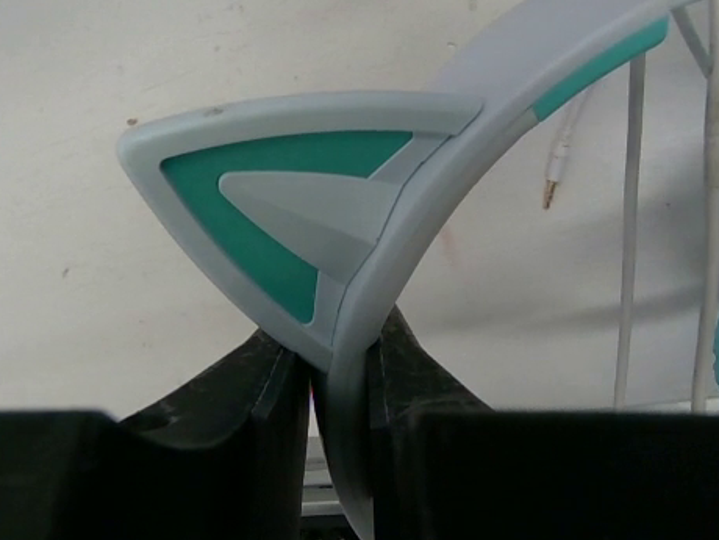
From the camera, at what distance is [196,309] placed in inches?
14.74

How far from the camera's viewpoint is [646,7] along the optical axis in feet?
0.280

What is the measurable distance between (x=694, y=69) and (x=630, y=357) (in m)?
0.133

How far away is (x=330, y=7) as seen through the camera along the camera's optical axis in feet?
0.942

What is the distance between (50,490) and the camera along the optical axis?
0.034 m

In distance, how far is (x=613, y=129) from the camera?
26.3 cm

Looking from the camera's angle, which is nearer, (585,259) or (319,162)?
(319,162)

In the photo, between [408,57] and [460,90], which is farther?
[408,57]

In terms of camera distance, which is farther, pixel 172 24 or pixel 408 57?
pixel 172 24

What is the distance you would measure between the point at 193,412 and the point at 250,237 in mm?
29

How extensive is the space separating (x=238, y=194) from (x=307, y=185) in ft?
0.034

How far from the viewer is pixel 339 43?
29.1 centimetres

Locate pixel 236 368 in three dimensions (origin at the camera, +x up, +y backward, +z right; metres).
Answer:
(-0.015, -0.098, -0.019)

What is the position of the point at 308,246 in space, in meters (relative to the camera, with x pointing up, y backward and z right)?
(0.004, -0.099, -0.008)

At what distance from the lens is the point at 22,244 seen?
408 mm

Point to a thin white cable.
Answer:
(630, 237)

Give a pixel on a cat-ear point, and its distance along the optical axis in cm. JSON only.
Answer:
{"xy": [291, 180], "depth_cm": 9.2}

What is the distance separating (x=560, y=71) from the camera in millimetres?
87

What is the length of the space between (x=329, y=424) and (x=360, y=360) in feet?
0.051
